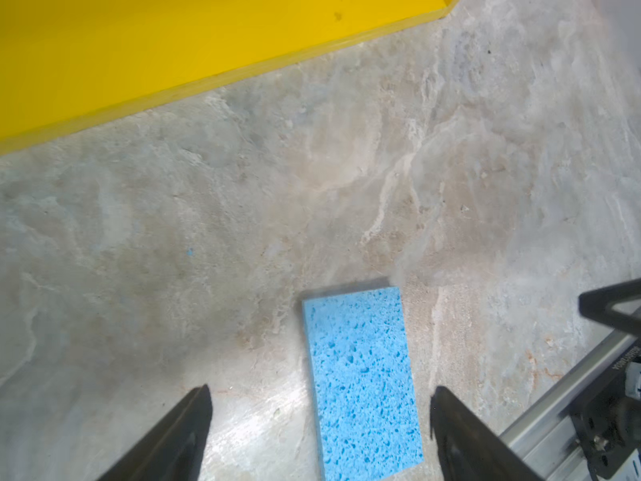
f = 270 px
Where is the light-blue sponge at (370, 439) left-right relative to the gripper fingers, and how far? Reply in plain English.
About 3.7 cm to the right, I think.
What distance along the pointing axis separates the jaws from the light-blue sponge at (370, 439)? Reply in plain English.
5.1 cm along the approach axis.
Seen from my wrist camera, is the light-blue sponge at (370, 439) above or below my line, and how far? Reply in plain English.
Shift 11.1 cm down to line up.
